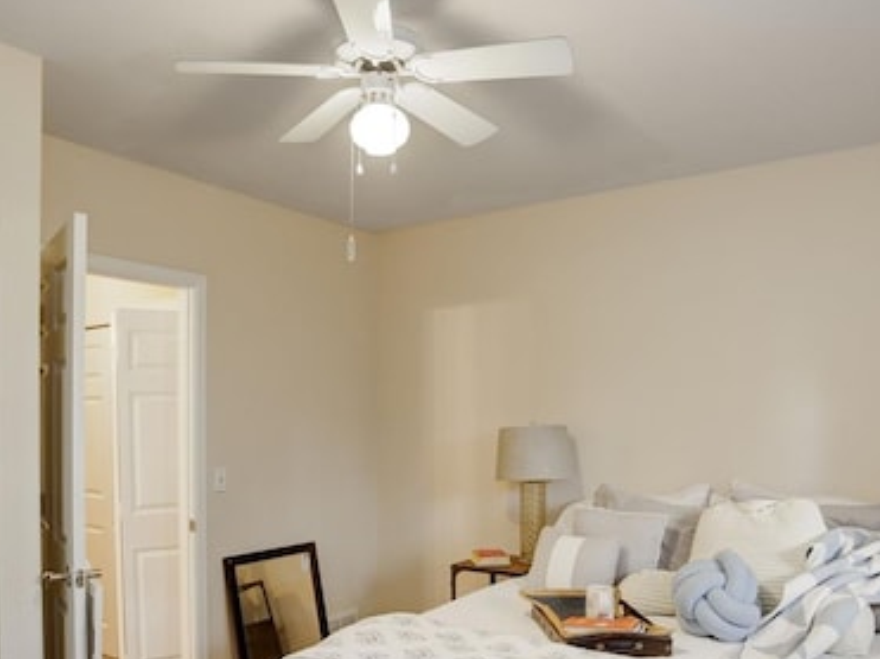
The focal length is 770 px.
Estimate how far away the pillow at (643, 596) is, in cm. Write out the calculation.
Edge pixels: (618, 586), (673, 586)
Actual size ≈ 19.8 cm
Size in the image = 673 - 618 = 55 px
Distance = focal length · actual size / size in the image = 770 · 19.8 / 55 = 277.2 cm
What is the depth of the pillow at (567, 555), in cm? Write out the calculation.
Edge pixels: (532, 562), (619, 561)
Actual size ≈ 33.4 cm
Size in the image = √((619 - 532)² + (562 - 561)²) = 87 px
Distance = focal length · actual size / size in the image = 770 · 33.4 / 87 = 295.6 cm
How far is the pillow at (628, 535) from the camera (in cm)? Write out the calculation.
Edge pixels: (572, 528), (666, 528)
Actual size ≈ 37.2 cm
Size in the image = 666 - 572 = 94 px
Distance = focal length · actual size / size in the image = 770 · 37.2 / 94 = 304.7 cm
